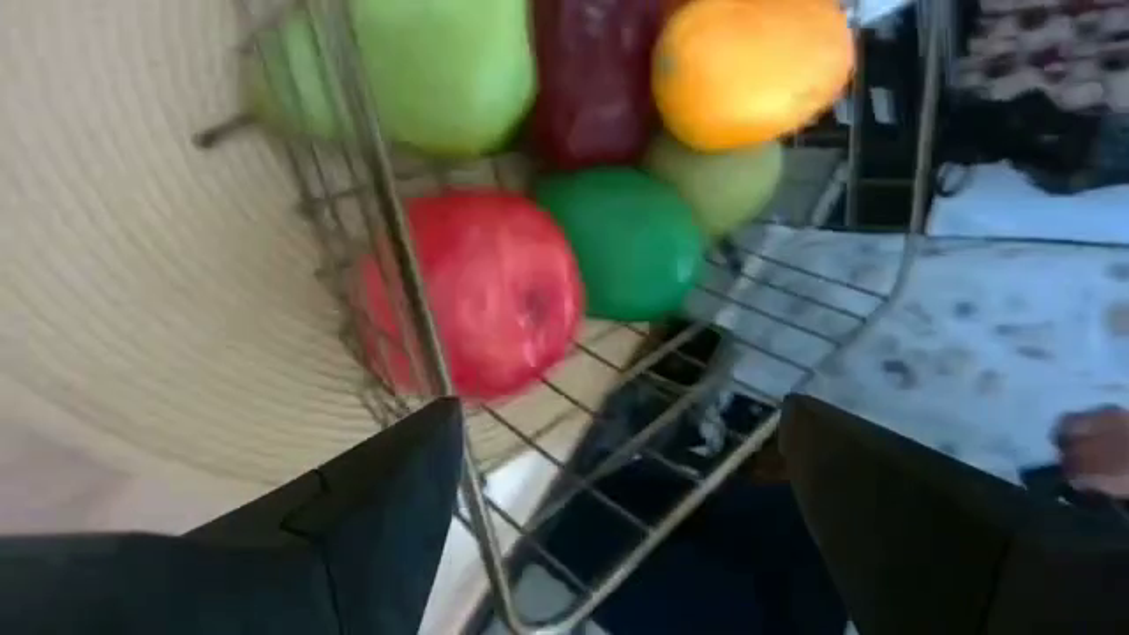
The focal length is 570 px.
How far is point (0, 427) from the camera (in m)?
0.16
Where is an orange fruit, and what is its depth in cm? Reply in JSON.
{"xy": [754, 55], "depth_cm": 19.9}
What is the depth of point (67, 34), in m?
0.15
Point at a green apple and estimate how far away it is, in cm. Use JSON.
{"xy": [724, 182], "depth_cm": 24.4}
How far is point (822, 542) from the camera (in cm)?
9.1
